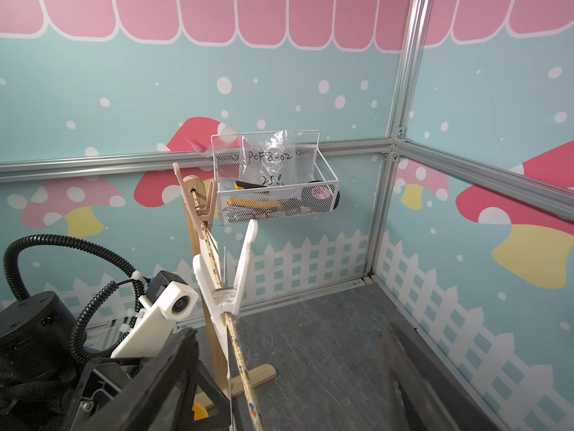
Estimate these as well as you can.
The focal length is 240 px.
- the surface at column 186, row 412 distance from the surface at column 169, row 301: 18.0 centimetres.
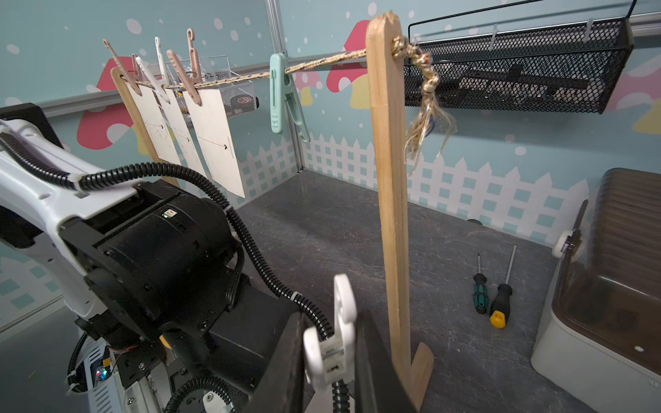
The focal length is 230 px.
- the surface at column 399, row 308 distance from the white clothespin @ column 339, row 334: 13.0 centimetres.
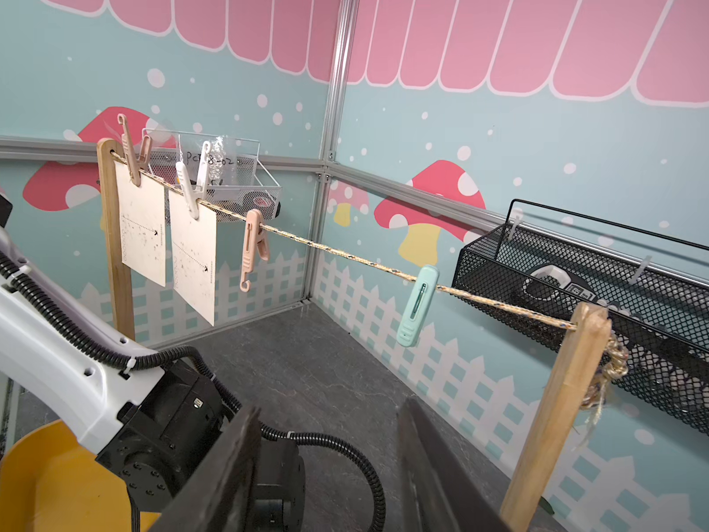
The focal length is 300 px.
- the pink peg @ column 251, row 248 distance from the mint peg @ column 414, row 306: 16.4 centimetres.
